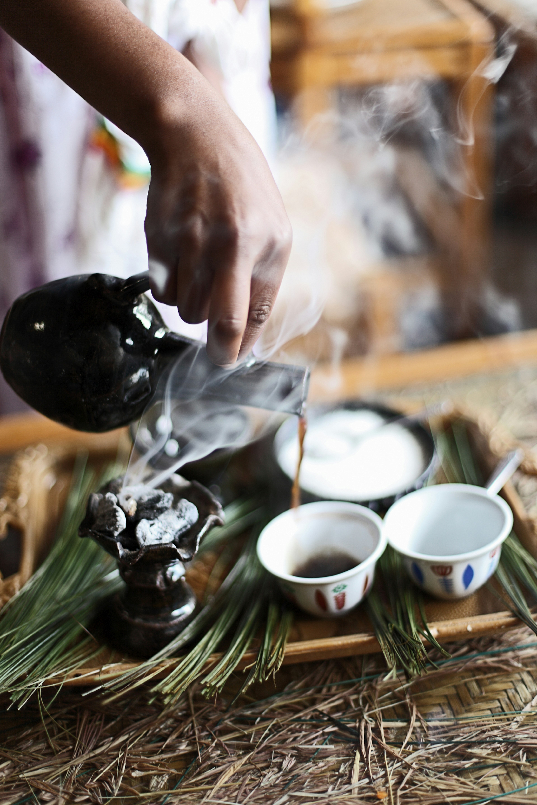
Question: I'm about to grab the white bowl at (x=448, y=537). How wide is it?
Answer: 2.9 inches

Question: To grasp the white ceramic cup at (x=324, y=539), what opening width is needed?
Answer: 2.9 inches

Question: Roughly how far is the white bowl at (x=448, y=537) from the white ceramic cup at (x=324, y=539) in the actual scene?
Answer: 3.0 inches

